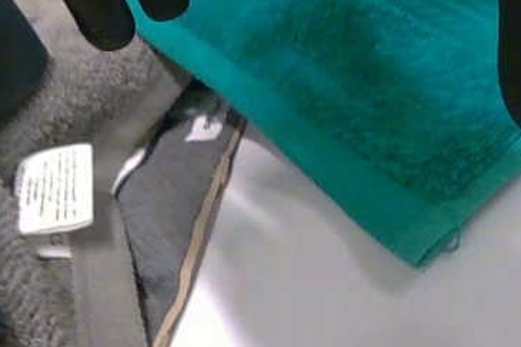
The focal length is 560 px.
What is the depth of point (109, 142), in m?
0.240
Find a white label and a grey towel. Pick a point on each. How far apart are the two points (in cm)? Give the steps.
White label: at (56, 190), depth ≈ 19.3 cm
Grey towel: at (106, 326), depth ≈ 16.9 cm
Gap in the image plane ≈ 4.5 cm
Depth gap = 19.3 - 16.9 = 2.4 cm
Straight-line distance = √(gap in the image plane² + depth gap²) = √(4.5² + 2.4²) = 5.1 cm
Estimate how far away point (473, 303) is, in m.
0.127
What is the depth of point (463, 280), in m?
0.133
